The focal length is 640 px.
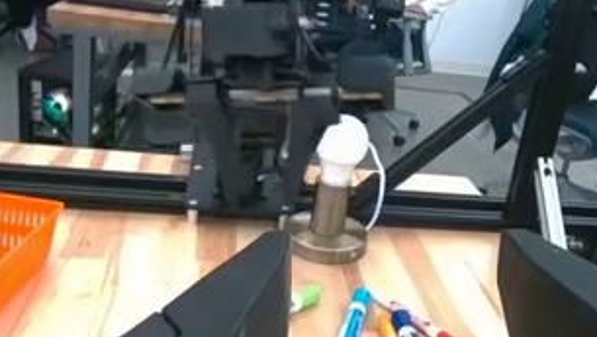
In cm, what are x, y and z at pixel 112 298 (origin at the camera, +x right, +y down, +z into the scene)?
(-16.6, 11.7, 58.5)

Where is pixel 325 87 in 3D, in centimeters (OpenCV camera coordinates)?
(2.0, -5.7, 44.1)

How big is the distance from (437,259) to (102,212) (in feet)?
1.264

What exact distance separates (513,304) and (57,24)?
6.525 ft

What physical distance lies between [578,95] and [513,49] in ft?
1.082

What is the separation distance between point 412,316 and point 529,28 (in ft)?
7.482

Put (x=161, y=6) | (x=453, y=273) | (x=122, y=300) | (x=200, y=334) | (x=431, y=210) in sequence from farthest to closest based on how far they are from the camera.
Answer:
(x=161, y=6) → (x=431, y=210) → (x=453, y=273) → (x=122, y=300) → (x=200, y=334)

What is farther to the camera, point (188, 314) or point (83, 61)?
point (83, 61)

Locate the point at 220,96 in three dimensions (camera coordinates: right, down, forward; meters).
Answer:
(-0.054, -0.051, 0.451)

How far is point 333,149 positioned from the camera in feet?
2.199

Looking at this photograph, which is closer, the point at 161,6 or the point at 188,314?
the point at 188,314

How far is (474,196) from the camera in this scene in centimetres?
84.8

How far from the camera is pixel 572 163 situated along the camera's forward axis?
2.845 meters

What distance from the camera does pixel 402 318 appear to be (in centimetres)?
57.8

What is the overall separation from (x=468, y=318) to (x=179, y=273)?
0.289 m

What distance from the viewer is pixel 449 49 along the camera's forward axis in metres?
4.609

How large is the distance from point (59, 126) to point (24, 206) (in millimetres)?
2017

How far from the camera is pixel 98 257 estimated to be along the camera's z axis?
0.647 metres

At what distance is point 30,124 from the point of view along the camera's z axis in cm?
258.7

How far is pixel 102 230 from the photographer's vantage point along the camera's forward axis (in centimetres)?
69.9

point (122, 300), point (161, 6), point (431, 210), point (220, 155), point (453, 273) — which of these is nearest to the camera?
point (220, 155)

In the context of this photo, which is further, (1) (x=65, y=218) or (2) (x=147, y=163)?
(2) (x=147, y=163)

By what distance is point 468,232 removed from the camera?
2.624 feet
